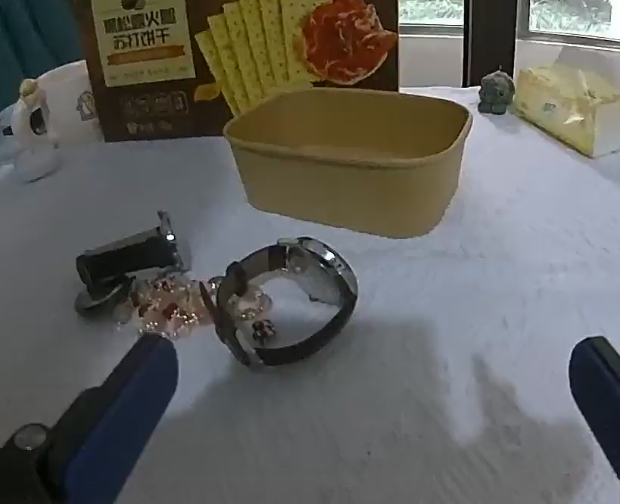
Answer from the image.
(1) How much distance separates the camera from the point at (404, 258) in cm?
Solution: 26.8 cm
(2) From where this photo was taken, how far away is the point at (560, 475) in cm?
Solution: 14.6 cm
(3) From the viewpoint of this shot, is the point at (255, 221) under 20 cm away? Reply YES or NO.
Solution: NO
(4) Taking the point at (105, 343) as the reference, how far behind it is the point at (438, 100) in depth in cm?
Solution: 8.8 cm
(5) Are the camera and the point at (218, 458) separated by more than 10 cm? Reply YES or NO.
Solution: YES
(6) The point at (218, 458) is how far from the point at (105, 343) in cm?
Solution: 10.0 cm
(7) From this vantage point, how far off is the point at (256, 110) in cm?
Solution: 34.6 cm
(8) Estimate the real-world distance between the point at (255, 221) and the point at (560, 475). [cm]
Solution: 24.4 cm
